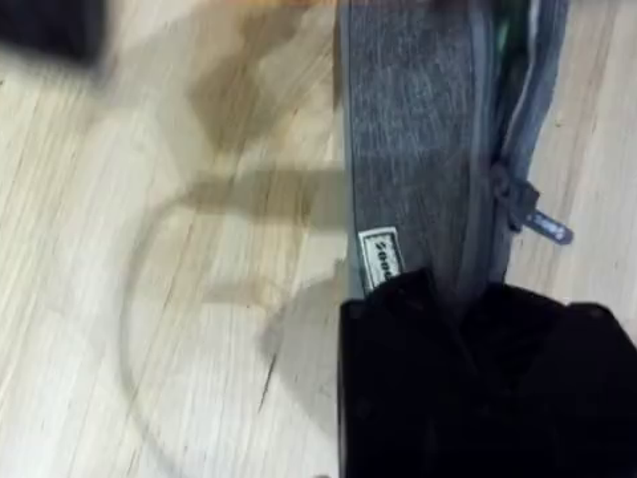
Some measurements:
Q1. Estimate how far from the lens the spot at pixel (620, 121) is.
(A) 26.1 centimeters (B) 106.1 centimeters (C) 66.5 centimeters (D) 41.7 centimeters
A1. A

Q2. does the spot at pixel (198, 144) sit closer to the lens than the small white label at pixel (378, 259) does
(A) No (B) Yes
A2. A

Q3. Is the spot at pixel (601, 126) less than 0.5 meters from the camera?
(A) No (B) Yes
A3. B

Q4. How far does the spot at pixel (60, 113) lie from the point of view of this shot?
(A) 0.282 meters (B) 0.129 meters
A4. A

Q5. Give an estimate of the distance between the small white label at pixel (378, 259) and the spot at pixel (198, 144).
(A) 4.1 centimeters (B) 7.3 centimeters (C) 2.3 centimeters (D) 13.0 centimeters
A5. D

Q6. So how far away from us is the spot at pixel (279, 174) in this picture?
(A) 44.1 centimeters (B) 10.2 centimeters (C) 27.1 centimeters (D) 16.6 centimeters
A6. C

